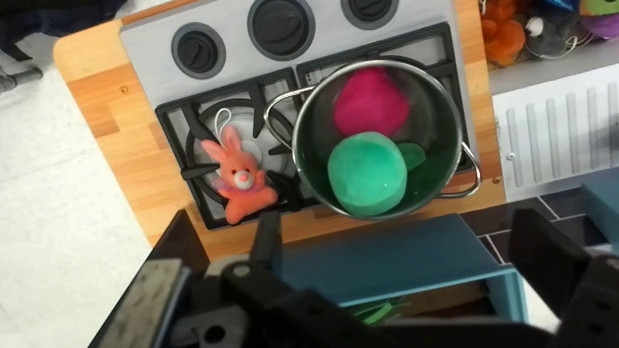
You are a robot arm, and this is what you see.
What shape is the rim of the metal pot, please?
Round.
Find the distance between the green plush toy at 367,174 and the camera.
~30.9 cm.
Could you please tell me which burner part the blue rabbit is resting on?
The rabbit is coral, not blue; it's on the left grate.
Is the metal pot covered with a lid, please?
No, it's open.
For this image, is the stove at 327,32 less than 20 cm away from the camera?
Nope.
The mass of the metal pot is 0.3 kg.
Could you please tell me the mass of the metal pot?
The metal pot has a mass of 0.3 kg.
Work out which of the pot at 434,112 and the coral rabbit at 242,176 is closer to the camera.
The pot.
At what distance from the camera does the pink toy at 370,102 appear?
~33.3 cm.
